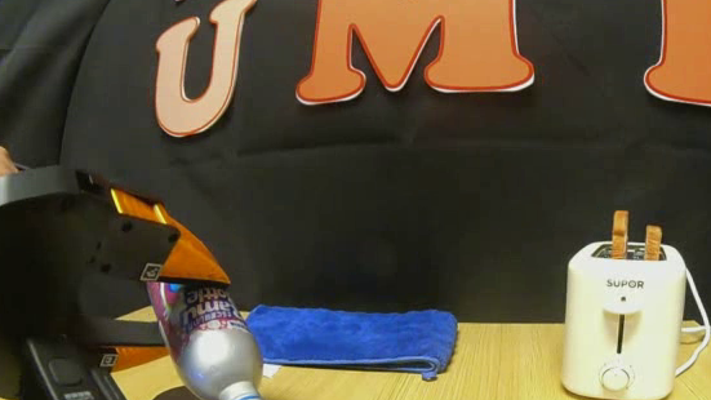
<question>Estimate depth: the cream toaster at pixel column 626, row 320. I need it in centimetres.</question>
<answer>From the lens, the cream toaster at pixel column 626, row 320 is about 30.6 centimeters away.</answer>
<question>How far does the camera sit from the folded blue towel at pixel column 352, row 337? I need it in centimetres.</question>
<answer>Along the camera's viewing axis, the folded blue towel at pixel column 352, row 337 is 58.1 centimeters out.</answer>
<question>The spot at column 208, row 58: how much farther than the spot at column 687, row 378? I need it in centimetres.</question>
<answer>In this image, the spot at column 208, row 58 is behind the spot at column 687, row 378 by roughly 47.9 centimeters.</answer>
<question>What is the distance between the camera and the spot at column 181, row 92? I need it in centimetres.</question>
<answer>From the lens, the spot at column 181, row 92 is about 83.1 centimeters away.</answer>
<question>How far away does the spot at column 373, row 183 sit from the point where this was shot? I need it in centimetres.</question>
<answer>The spot at column 373, row 183 has a depth from the camera of 67.1 centimeters.</answer>
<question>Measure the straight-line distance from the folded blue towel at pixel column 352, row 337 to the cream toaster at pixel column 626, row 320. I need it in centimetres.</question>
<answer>The 3D distance between the folded blue towel at pixel column 352, row 337 and the cream toaster at pixel column 626, row 320 comes to 39.2 centimeters.</answer>
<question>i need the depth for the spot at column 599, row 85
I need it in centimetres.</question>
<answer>Looking through the camera, the spot at column 599, row 85 is about 49.7 centimeters away.</answer>
